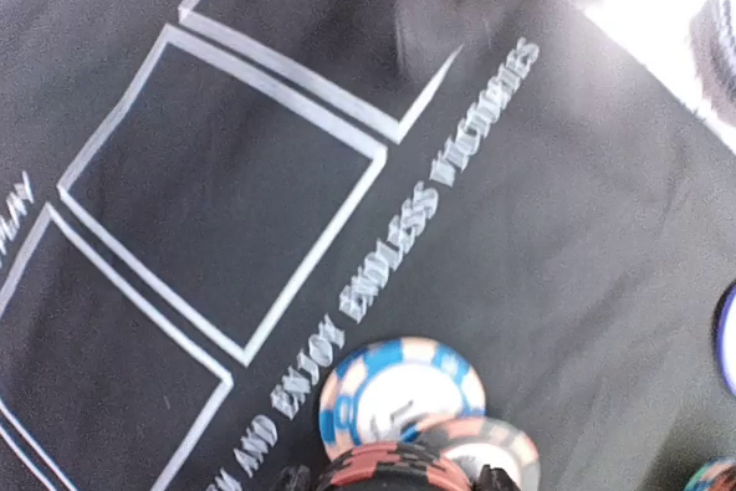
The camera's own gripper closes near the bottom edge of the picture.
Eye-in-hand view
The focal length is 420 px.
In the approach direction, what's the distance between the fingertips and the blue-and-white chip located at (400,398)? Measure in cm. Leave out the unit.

1.9

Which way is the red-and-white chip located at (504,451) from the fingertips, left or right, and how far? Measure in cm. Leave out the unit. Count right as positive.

2.7

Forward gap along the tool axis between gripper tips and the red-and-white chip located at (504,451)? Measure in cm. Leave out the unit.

0.6

